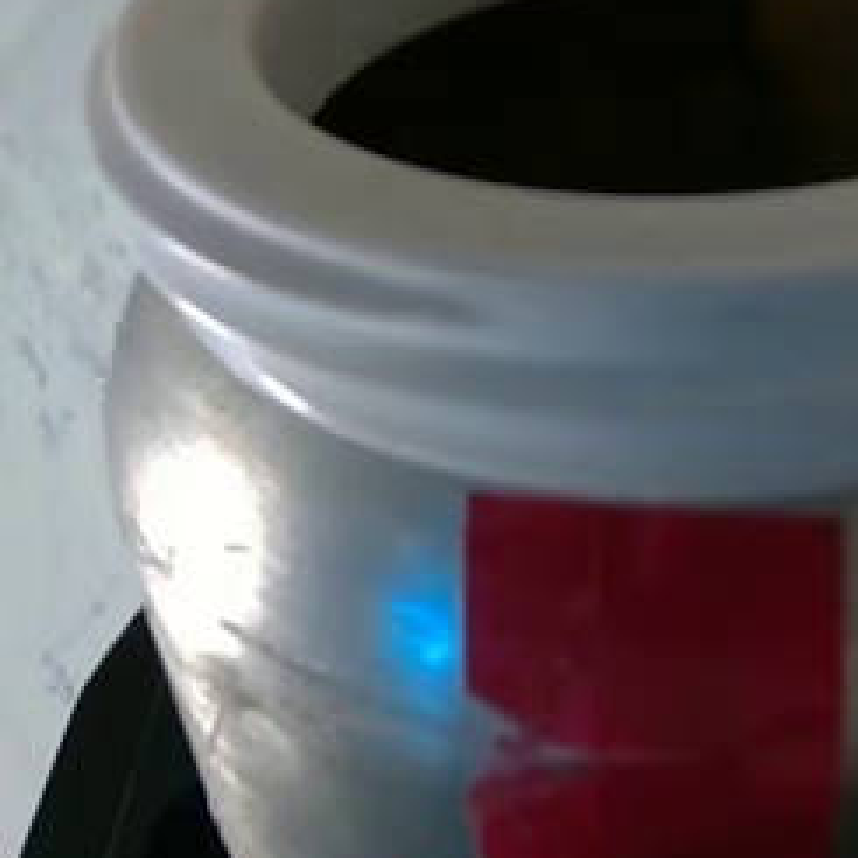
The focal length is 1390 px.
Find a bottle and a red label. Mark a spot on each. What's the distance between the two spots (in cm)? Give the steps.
Bottle: at (667, 562), depth: about 6.0 cm
Red label: at (656, 642), depth: about 6.0 cm
Difference in the image plane: about 0.3 cm
Depth difference = 6.0 - 6.0 = 0.0 cm
Straight-line distance = sqrt(difference in the image plane^2 + depth difference^2) = sqrt(0.3^2 + 0.0^2) = 0.3 cm
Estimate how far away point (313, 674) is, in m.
0.066
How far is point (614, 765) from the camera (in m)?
0.061
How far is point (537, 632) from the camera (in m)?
0.060
